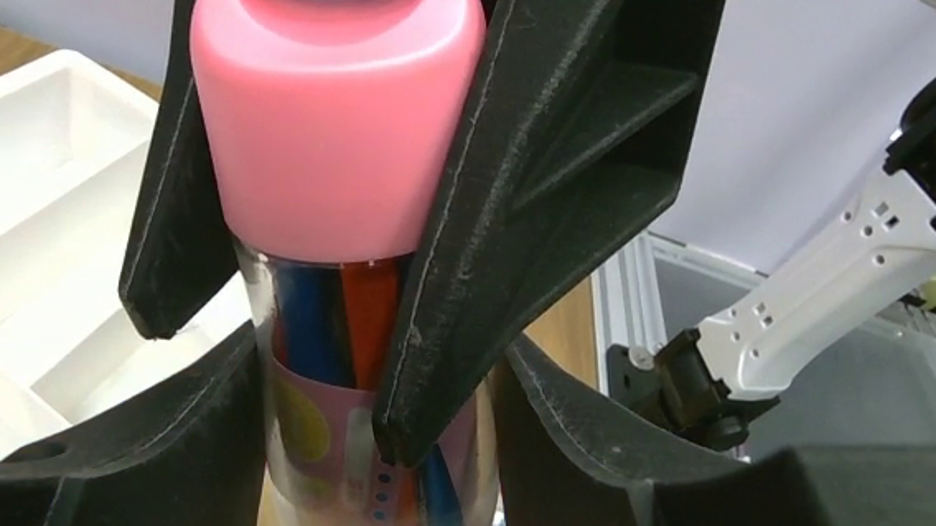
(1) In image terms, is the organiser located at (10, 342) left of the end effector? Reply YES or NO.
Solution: YES.
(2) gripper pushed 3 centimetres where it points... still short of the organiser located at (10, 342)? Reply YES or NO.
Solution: YES.
